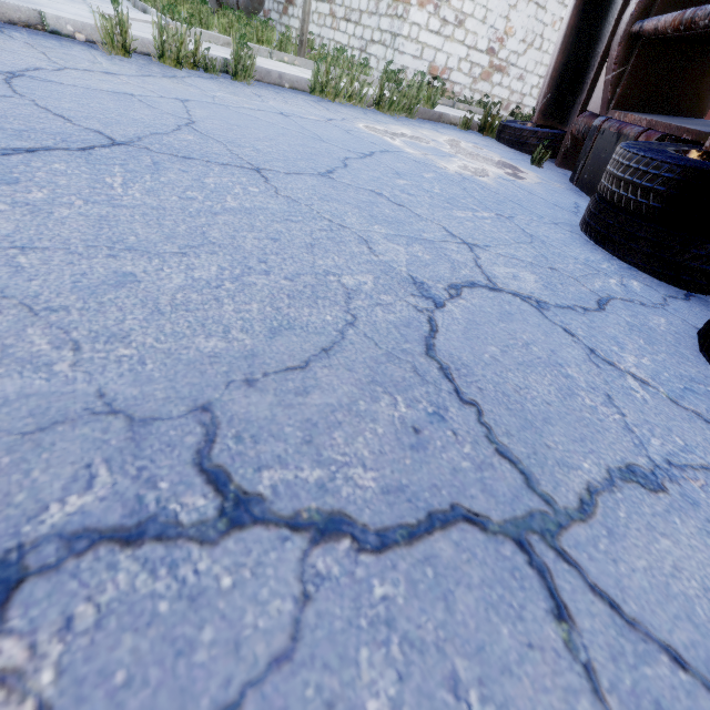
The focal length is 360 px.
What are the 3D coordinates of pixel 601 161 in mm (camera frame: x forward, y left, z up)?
(3725, -2590, 2031)

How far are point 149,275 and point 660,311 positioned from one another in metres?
2.23

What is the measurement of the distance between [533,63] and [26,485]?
13.7m

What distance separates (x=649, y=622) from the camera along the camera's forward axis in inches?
23.9

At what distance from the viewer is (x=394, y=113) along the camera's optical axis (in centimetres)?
477

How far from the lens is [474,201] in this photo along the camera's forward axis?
247cm

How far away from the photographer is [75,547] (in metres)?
0.49

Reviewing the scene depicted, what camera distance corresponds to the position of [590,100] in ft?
15.0

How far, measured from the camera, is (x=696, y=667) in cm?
57

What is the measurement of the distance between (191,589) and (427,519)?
391 mm

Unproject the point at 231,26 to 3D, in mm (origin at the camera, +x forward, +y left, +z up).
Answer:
(7094, 2472, 6573)

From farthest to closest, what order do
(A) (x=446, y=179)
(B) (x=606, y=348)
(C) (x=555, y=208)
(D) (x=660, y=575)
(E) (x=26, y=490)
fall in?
(C) (x=555, y=208), (A) (x=446, y=179), (B) (x=606, y=348), (D) (x=660, y=575), (E) (x=26, y=490)

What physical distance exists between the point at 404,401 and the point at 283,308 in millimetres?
430

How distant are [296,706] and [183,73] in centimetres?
446

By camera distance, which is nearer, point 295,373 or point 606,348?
point 295,373

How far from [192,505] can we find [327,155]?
242 centimetres

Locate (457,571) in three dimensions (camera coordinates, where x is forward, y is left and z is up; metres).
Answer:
(0.59, -0.17, -0.36)

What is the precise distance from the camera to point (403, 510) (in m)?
0.65

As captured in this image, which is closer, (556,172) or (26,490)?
(26,490)

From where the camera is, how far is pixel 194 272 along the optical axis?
1.03 meters

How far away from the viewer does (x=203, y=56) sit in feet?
11.5

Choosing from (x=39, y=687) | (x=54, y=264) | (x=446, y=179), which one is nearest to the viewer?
(x=39, y=687)

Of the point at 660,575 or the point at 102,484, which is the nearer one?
the point at 102,484
